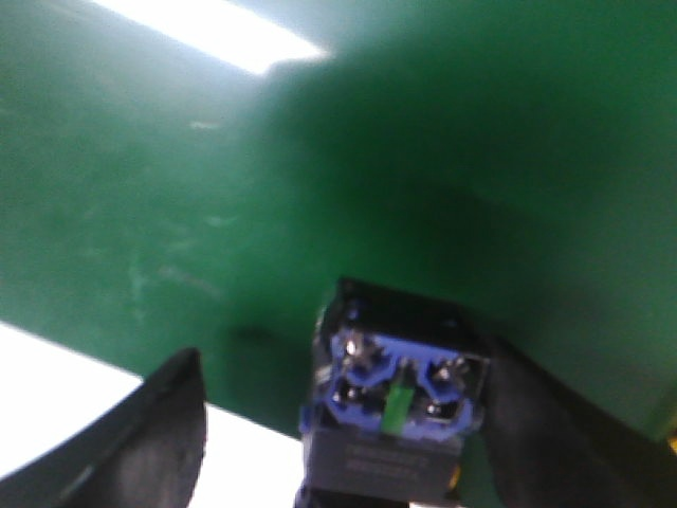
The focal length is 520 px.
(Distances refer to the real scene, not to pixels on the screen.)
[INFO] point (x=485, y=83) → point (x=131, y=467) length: 10 cm.
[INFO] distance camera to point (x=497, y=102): 12 cm.
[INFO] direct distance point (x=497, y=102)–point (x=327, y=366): 7 cm.
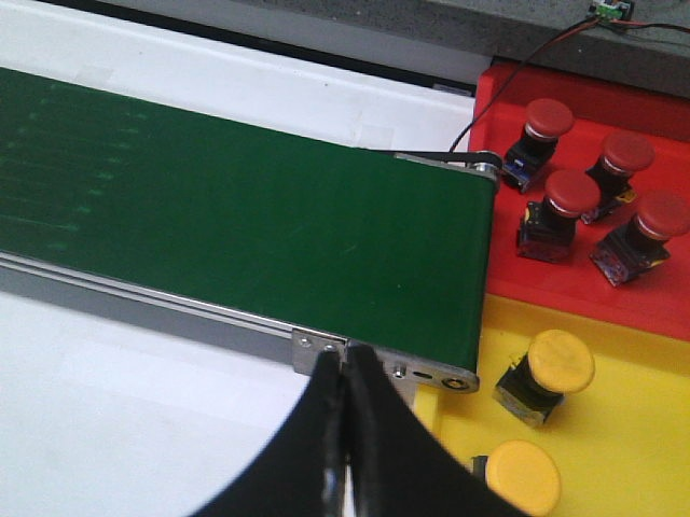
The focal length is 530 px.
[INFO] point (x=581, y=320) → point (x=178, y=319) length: 29 cm.
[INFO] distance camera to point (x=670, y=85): 46 cm.
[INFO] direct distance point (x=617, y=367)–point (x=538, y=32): 28 cm.
